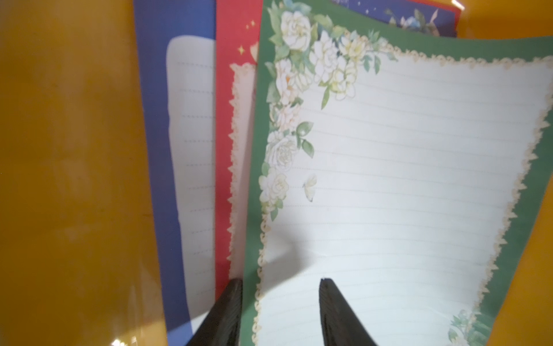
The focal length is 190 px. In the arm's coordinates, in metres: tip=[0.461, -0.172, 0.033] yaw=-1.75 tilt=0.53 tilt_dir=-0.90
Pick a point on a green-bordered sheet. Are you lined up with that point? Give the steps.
Green-bordered sheet: at (403, 180)
Spot straight below the gripper: (276, 281)
Gap right in the image ≈ 0.070 m
Gap up in the image ≈ 0.047 m
Image right, in the arm's axes = (cos(yaw), sin(yaw)) = (cos(-1.75), sin(-1.75)) = (-0.178, -0.984)
Image up, in the arm's axes = (-sin(yaw), cos(yaw)) = (0.984, -0.178)
Move = gap right · image right + gap up · image up = 0.070 · (-0.178, -0.984) + 0.047 · (0.984, -0.178) = (0.034, -0.077) m
New position = tip + move = (0.461, -0.172) + (0.034, -0.077) = (0.495, -0.249) m
Distance to move = √(0.034² + (-0.077)²) = 0.084 m
Lined up (within 0.02 m)? 0.084 ≥ 0.02, so no
